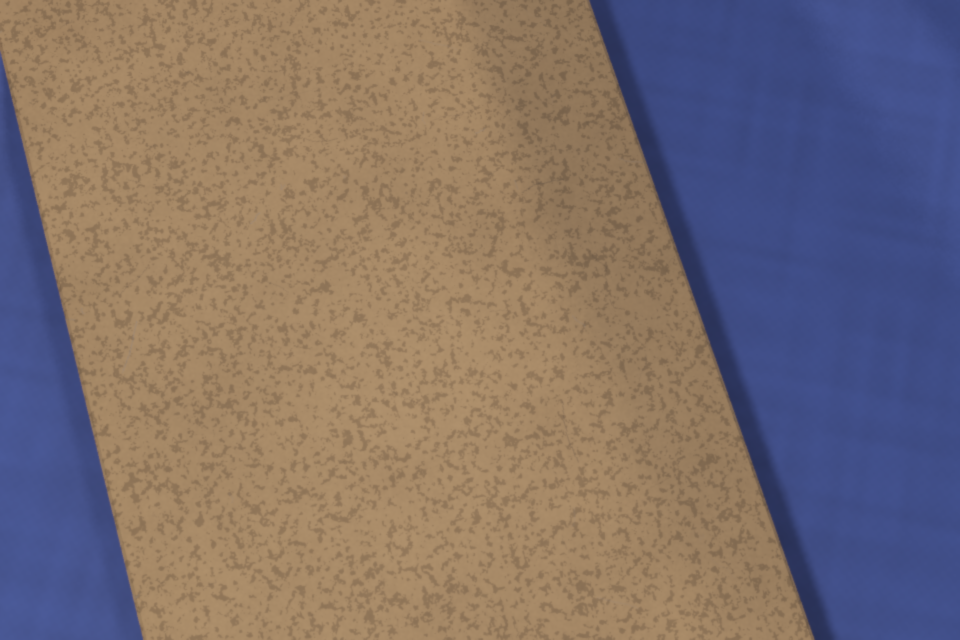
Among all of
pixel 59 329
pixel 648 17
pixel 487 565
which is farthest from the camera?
pixel 648 17

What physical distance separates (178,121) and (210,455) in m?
0.075

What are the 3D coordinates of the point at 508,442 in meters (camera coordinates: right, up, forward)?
(0.006, -0.025, 0.331)

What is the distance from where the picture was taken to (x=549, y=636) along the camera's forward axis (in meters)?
0.320

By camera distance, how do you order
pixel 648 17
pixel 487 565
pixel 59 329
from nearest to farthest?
pixel 487 565 < pixel 59 329 < pixel 648 17

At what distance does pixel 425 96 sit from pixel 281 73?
0.106 ft

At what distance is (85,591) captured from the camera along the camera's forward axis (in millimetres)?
341

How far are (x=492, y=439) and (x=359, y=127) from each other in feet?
0.247

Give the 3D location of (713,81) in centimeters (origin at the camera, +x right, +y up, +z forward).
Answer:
(5.6, 5.7, 38.0)

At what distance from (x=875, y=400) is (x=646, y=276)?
0.207 feet

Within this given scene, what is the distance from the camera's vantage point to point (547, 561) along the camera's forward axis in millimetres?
324

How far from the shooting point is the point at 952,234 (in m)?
0.372

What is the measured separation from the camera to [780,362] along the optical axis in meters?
0.362

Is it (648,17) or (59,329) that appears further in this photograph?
(648,17)

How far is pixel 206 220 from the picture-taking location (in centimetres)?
34.1

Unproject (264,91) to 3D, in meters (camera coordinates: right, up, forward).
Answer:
(-0.047, 0.050, 0.350)

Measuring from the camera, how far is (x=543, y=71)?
354mm

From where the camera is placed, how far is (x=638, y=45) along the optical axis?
38.2 centimetres

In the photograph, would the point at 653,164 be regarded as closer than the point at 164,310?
No

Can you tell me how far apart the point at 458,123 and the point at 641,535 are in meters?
0.098

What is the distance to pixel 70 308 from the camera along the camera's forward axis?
1.098 ft

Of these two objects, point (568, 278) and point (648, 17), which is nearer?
point (568, 278)
